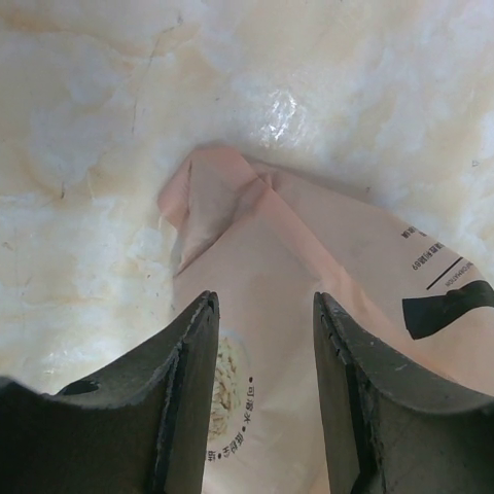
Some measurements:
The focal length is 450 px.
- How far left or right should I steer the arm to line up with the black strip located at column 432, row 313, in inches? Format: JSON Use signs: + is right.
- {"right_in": 2.4}
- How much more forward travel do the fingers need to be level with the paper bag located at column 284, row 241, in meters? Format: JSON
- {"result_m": 0.028}
